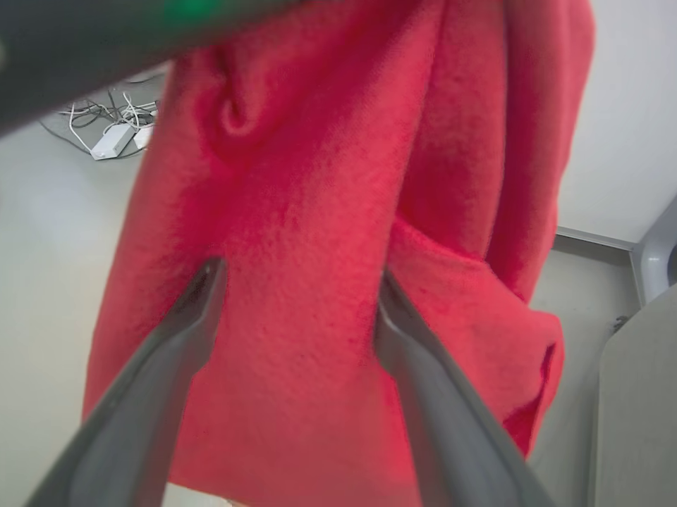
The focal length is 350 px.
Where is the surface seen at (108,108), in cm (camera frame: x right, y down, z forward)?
(-94.1, -59.9, 129.2)

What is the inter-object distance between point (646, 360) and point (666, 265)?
362mm

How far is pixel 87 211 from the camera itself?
87.8cm

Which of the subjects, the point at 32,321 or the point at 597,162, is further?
the point at 32,321

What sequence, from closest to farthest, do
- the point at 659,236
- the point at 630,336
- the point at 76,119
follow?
the point at 630,336 → the point at 659,236 → the point at 76,119

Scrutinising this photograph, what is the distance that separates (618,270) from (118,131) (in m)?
1.457

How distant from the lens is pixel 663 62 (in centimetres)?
46.2

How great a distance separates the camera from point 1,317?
0.649 metres

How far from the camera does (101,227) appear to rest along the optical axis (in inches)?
32.77

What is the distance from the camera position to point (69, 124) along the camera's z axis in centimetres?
124.1

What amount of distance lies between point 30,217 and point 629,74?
4.393ft

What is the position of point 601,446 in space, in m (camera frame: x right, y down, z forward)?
(0.286, 0.211, 0.393)

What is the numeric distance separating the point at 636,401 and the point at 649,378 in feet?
0.089

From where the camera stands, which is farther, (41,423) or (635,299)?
(635,299)

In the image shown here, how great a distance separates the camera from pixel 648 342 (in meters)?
0.390

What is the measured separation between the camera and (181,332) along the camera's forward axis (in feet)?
0.243

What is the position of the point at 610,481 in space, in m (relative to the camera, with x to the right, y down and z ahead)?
(0.268, 0.226, 0.354)

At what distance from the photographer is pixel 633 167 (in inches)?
22.33

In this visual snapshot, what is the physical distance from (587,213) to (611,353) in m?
0.297

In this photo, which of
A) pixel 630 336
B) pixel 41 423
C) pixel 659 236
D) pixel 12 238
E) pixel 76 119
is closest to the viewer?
pixel 630 336

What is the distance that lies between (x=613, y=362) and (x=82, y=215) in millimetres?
1151

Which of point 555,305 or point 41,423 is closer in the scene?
point 41,423

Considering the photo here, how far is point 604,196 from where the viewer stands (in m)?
0.616
